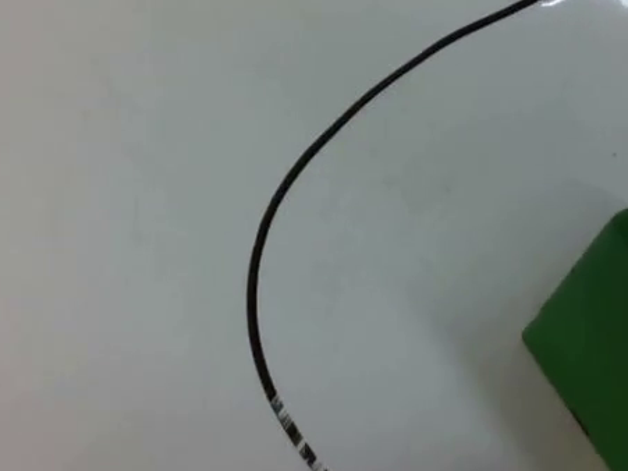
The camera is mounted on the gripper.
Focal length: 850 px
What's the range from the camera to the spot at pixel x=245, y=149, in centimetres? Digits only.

18.7

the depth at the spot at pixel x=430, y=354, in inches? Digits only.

6.5

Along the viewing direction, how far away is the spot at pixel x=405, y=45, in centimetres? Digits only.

20.3

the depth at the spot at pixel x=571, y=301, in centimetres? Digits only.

14.1

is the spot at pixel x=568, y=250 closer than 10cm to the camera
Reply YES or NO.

NO.

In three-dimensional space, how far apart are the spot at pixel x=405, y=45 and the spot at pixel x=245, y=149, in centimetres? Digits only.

4.8

